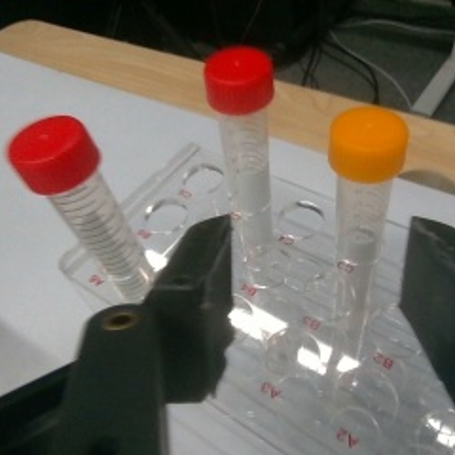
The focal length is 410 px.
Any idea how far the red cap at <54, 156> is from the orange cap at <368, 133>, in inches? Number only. 3
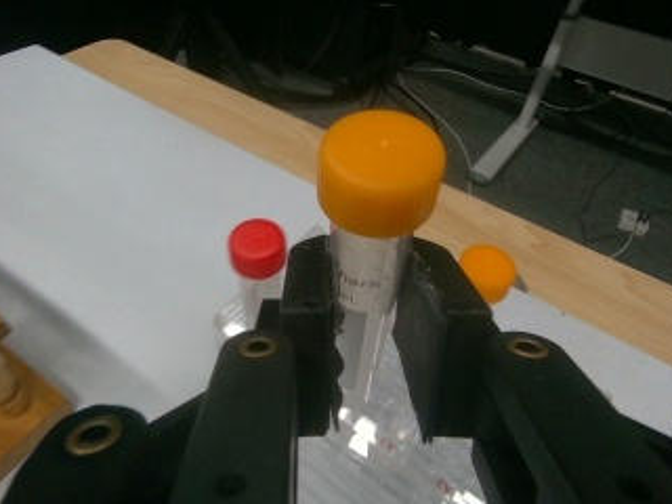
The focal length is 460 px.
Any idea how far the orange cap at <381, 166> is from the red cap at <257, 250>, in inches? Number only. 4
